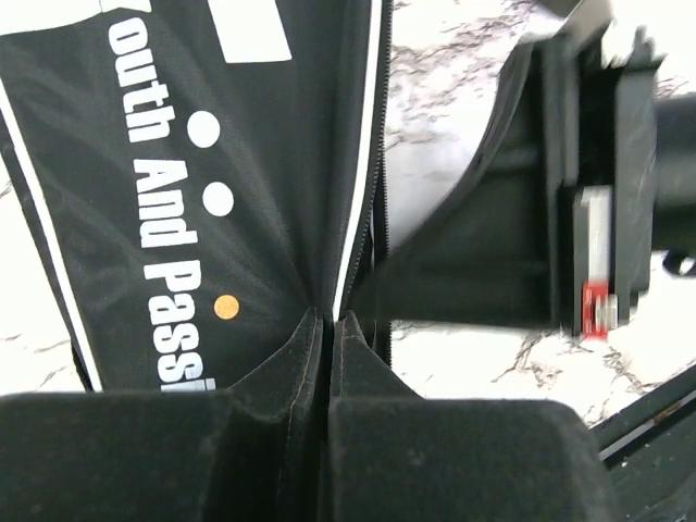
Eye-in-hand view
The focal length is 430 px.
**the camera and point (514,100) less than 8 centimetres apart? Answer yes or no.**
no

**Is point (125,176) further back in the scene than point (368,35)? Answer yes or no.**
yes

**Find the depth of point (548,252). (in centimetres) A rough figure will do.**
14 centimetres

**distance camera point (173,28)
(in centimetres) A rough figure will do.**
16 centimetres

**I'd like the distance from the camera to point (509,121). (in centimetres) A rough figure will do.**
14 centimetres

